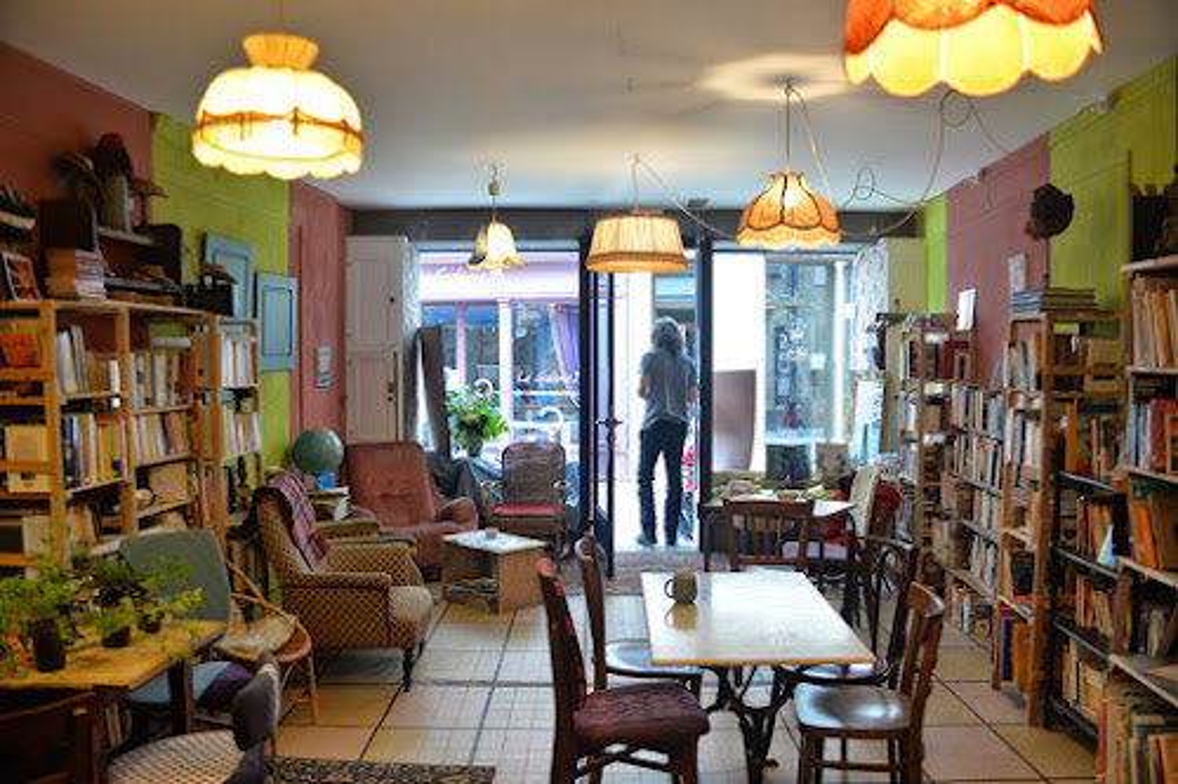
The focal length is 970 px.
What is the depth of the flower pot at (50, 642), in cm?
307.8
